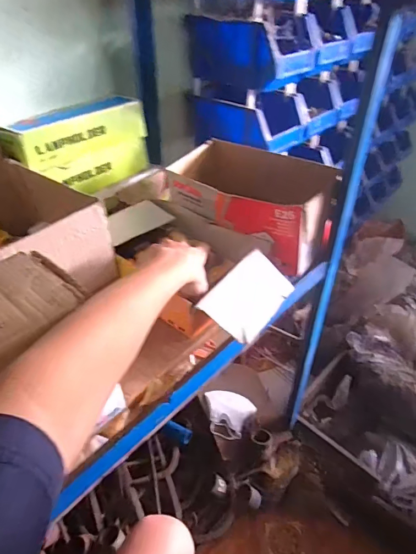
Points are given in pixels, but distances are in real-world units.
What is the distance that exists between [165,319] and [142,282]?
21.8 centimetres

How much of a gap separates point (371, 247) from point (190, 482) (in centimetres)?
106.9

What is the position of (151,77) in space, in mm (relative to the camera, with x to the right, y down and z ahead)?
(-111, -395, 789)

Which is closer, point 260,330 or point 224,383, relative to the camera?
point 260,330

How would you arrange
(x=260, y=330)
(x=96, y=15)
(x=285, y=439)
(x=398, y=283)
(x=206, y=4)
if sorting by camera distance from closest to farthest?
(x=260, y=330), (x=96, y=15), (x=206, y=4), (x=285, y=439), (x=398, y=283)

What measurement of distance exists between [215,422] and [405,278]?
0.861 metres

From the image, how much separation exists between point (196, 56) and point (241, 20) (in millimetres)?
150

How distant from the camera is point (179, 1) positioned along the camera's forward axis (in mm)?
826

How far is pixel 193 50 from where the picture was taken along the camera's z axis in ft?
2.859

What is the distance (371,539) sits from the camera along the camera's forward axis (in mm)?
981

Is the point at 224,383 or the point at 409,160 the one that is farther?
the point at 409,160

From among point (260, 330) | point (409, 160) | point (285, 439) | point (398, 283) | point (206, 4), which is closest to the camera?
point (260, 330)

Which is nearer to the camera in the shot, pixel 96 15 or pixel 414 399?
pixel 96 15

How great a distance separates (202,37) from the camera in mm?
839

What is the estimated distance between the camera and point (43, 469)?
193 mm

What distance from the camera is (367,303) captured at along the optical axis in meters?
1.358

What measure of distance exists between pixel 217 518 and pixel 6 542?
815mm

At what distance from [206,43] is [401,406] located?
0.990m

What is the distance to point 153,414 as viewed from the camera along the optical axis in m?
0.460

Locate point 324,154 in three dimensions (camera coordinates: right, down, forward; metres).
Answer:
(0.311, -0.327, 1.067)

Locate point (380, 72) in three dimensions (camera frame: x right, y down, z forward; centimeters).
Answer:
(21.3, -25.2, 49.3)

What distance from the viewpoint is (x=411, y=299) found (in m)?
1.380

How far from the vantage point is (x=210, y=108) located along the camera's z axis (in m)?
0.912
